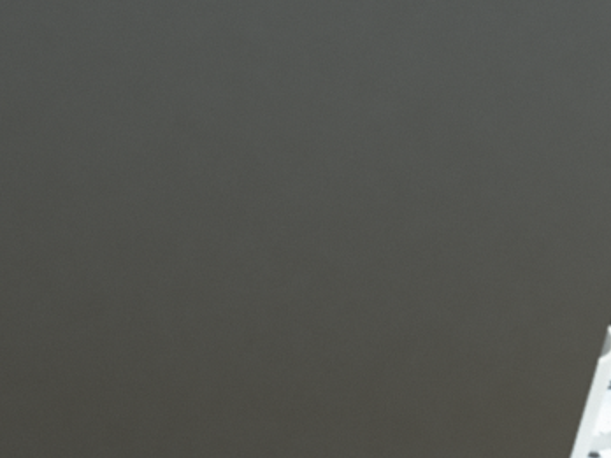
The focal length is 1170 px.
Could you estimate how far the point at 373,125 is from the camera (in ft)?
0.96

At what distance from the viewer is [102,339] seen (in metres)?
0.27

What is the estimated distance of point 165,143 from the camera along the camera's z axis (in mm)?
254

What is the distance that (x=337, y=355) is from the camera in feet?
1.07

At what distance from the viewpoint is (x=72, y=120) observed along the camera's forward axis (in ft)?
0.78

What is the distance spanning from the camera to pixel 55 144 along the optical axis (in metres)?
0.24

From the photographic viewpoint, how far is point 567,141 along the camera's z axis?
35.3 cm

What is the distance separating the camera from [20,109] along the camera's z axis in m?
0.23

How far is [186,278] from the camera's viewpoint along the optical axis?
0.907 ft
